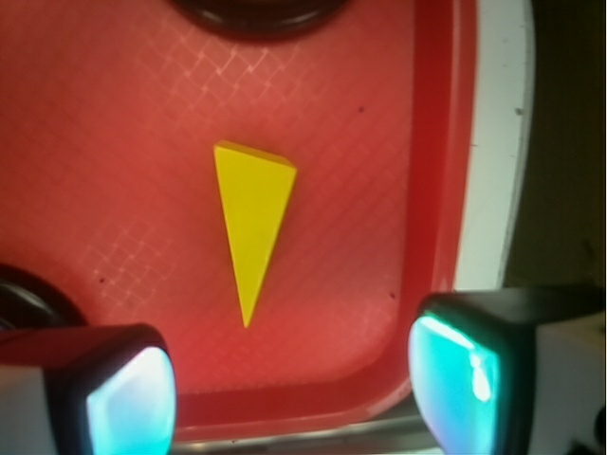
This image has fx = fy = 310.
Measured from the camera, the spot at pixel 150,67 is 111 millimetres away.
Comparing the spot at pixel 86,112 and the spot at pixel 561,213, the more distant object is the spot at pixel 561,213.
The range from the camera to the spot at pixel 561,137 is 133 millimetres.
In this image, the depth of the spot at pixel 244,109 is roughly 119 millimetres.
